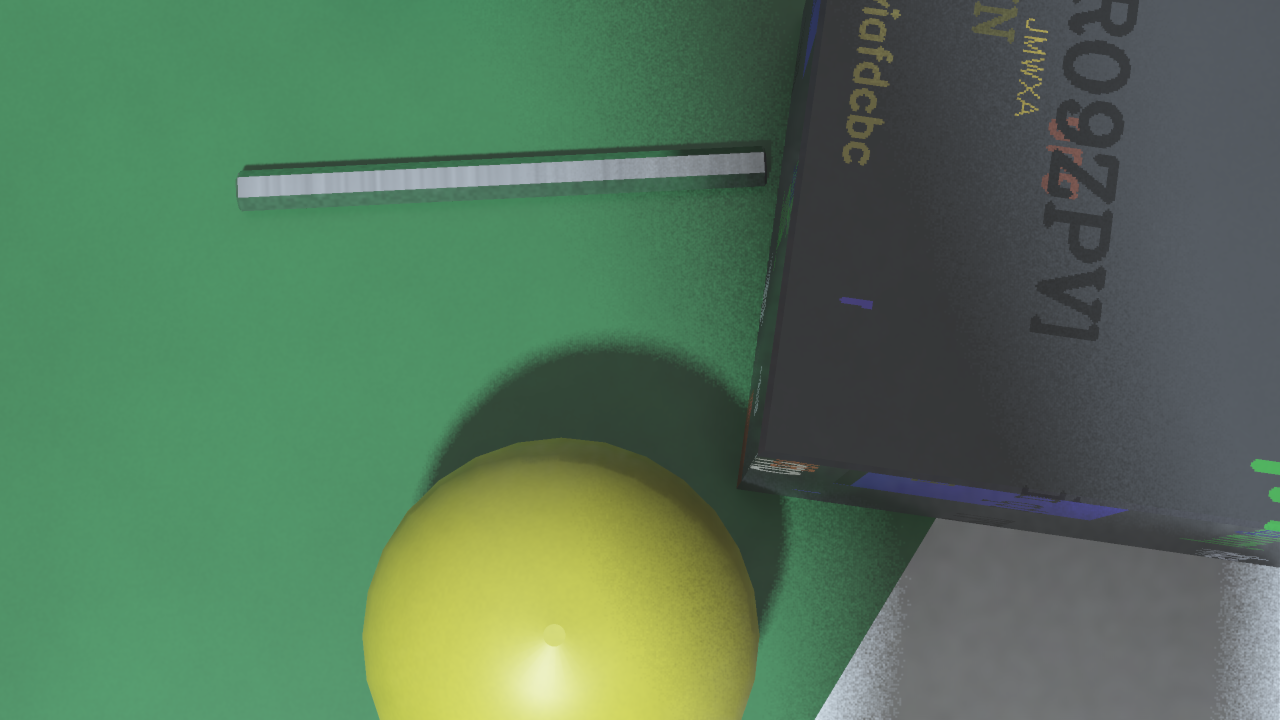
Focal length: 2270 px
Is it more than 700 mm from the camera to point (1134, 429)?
nope
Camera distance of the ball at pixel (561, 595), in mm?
300 mm
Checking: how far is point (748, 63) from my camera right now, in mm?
366 mm
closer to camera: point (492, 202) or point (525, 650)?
point (525, 650)
